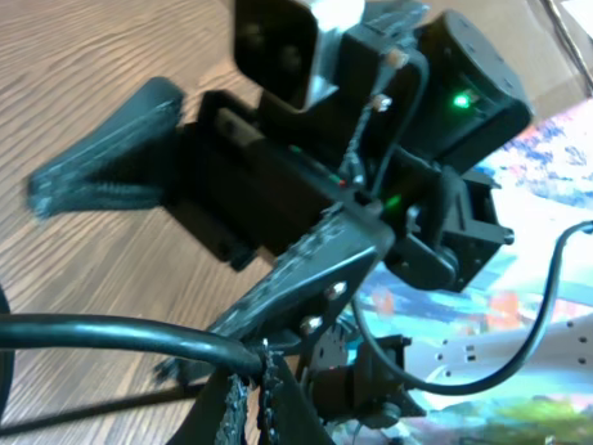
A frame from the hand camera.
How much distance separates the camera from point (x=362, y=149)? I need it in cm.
approximately 21.2 cm
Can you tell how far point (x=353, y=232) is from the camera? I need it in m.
approximately 0.155 m
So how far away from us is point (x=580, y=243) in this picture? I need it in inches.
approximately 11.0 in
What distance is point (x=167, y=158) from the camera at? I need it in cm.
approximately 19.5 cm
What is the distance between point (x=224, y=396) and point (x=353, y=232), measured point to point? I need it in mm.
approximately 95 mm
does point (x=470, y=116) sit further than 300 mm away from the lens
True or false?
false
